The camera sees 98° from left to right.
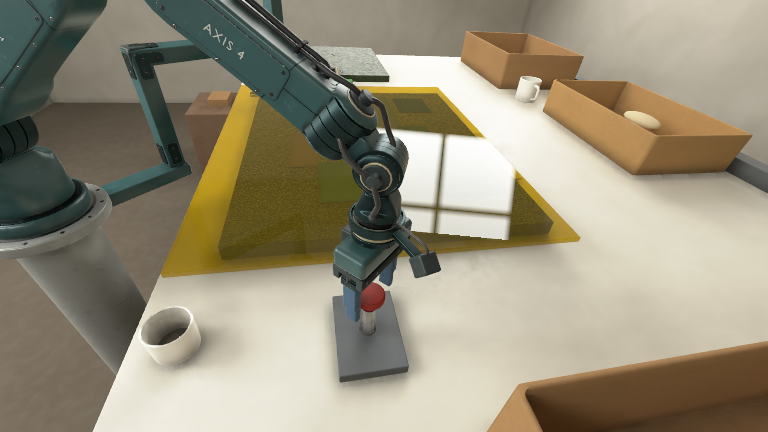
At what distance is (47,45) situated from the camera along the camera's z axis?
337 mm

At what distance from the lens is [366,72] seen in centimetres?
158.1

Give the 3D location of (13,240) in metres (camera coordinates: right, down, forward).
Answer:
(-0.534, 0.035, 0.485)

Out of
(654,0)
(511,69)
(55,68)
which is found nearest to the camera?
(55,68)

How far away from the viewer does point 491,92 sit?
1574 millimetres

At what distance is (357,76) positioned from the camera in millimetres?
1540

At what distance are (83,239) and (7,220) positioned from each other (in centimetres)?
9.1

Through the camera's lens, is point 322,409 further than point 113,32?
No

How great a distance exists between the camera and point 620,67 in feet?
7.840

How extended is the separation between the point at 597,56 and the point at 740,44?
37.05 inches

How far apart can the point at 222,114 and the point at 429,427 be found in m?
2.157

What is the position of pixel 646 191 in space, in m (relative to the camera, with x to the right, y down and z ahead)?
(0.745, -0.070, 0.956)

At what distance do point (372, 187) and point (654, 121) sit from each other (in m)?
1.302

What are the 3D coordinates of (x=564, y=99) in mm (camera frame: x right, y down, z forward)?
(688, -444, 1284)

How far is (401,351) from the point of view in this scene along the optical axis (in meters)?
0.500

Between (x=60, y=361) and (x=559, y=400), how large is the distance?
1695 mm

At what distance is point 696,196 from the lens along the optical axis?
0.953 m

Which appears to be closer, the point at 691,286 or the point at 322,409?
the point at 322,409

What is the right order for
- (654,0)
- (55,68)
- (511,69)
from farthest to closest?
(654,0)
(511,69)
(55,68)

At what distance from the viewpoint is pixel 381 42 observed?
324.7 centimetres

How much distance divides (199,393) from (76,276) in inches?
12.83

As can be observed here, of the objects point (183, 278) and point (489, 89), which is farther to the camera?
point (489, 89)

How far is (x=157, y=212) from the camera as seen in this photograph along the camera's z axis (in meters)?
1.955
